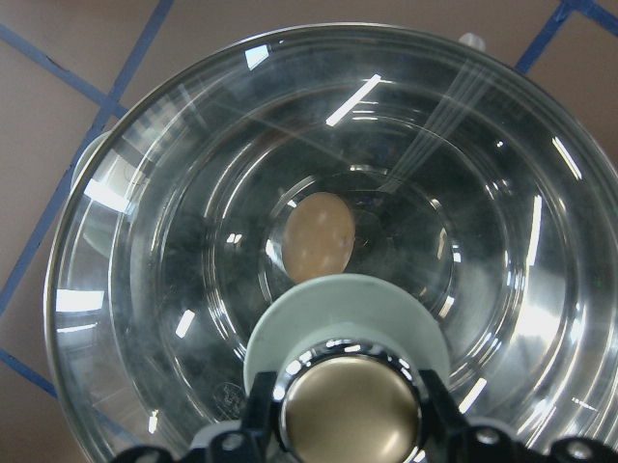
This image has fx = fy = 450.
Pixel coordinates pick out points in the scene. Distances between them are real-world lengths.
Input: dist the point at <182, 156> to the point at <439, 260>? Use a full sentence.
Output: Taking depth into account, the point at <182, 156> and the point at <439, 260> are 16.9 centimetres apart.
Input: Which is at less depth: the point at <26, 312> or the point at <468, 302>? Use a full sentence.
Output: Weighing the point at <26, 312> against the point at <468, 302> for camera distance, the nearer is the point at <468, 302>.
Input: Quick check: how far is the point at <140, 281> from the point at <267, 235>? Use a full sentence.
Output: Measured in 3D, the distance from the point at <140, 281> to the point at <267, 235> is 8.8 centimetres.
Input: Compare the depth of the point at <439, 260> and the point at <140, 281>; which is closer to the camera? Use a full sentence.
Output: Looking at the point at <439, 260> and the point at <140, 281>, the camera sits closer to the point at <140, 281>.
